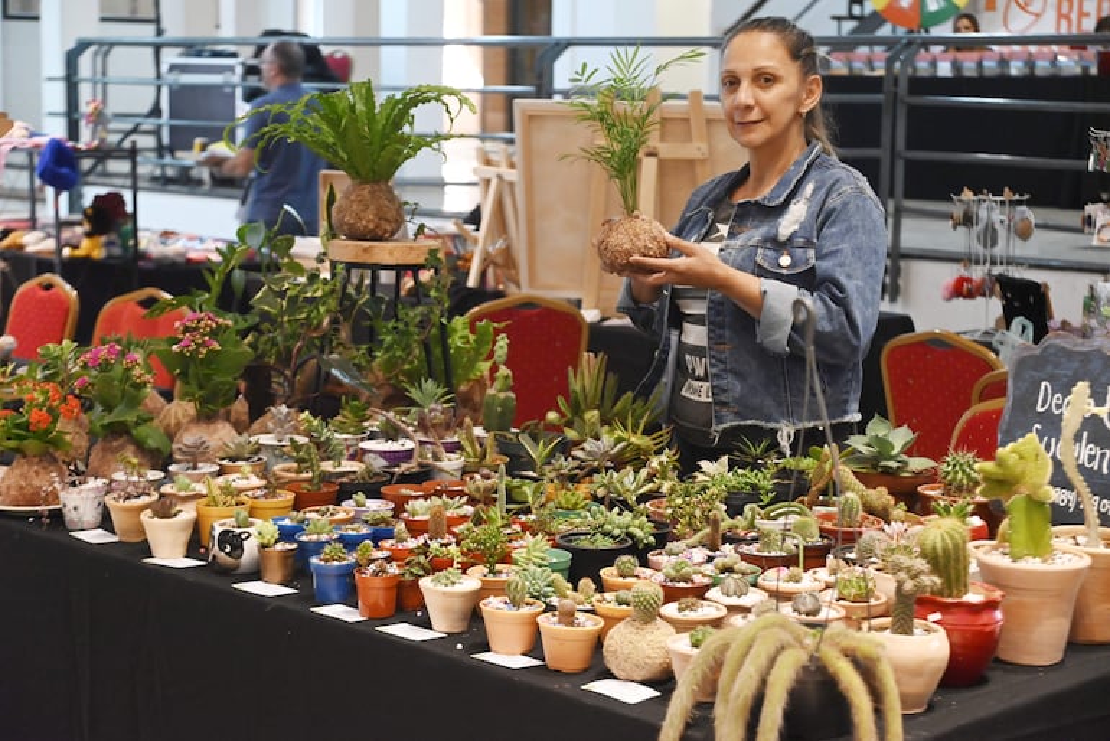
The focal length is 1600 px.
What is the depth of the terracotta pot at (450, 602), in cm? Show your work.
Endpoints: (418, 583), (481, 583)
Physical size ≈ 8.0 cm
Apparent size = 481 - 418 = 63 px
Depth = focal length * physical size / apparent size = 1600 * 8.0 / 63 = 203.2 cm
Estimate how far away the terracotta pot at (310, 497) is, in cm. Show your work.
Endpoints: (294, 497), (339, 489)
Physical size ≈ 7.3 cm
Apparent size = sqrt((339 - 294)^2 + (497 - 489)^2) = 46 px
Depth = focal length * physical size / apparent size = 1600 * 7.3 / 46 = 253.9 cm
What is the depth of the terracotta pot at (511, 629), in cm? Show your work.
Endpoints: (478, 606), (544, 606)
Physical size ≈ 7.9 cm
Apparent size = 544 - 478 = 66 px
Depth = focal length * physical size / apparent size = 1600 * 7.9 / 66 = 191.5 cm
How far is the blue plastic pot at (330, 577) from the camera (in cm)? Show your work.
Endpoints: (319, 556), (319, 603)
Physical size ≈ 6.3 cm
Apparent size = 603 - 556 = 47 px
Depth = focal length * physical size / apparent size = 1600 * 6.3 / 47 = 214.5 cm
